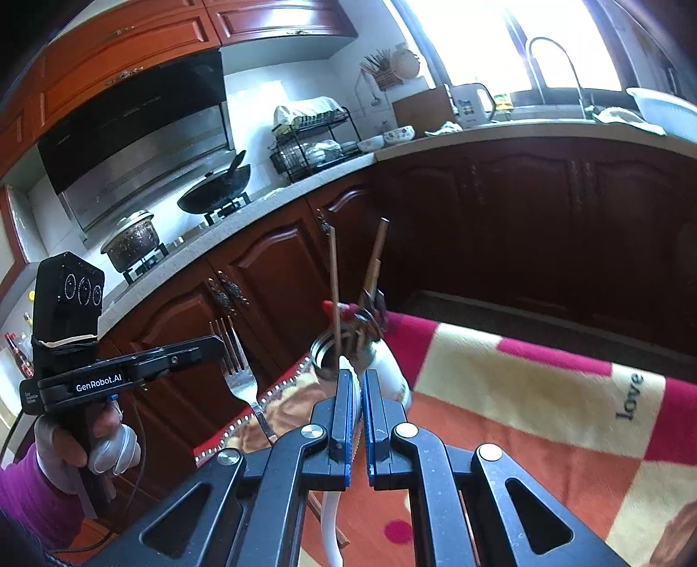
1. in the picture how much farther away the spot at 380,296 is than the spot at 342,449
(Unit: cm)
approximately 18.5 cm
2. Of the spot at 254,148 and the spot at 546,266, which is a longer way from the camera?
the spot at 254,148
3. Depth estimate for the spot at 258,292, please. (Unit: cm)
approximately 83.2 cm
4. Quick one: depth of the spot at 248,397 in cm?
approximately 19.0 cm
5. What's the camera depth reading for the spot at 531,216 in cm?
approximately 69.7 cm
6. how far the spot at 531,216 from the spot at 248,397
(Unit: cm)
approximately 92.0 cm
